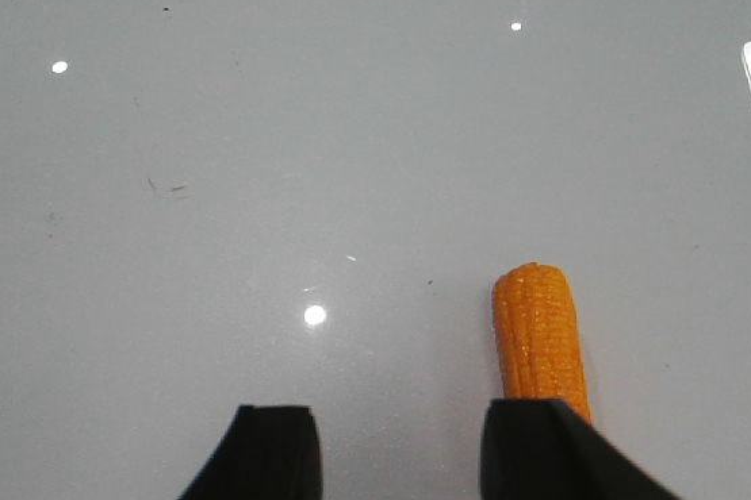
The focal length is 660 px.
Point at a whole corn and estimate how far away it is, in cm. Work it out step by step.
Location: (532, 300)
Edges: (498, 351), (578, 339)
Apparent span = √((578 − 498)² + (351 − 339)²) = 81 px
Actual span ≈ 4.1 cm
Distance from the camera = focal length × actual span / apparent span = 660 × 4.1 / 81 = 33.4 cm
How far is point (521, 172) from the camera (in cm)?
45.5
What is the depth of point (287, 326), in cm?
40.9
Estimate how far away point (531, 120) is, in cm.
48.0
